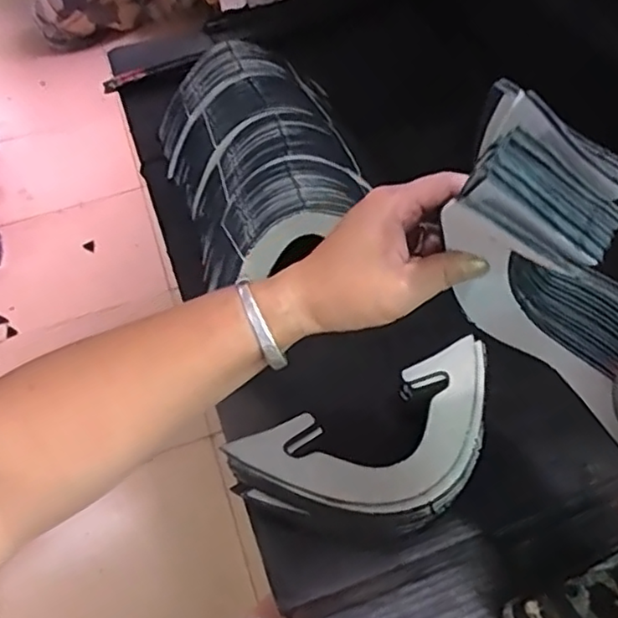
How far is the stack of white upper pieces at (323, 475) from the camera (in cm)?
59.0
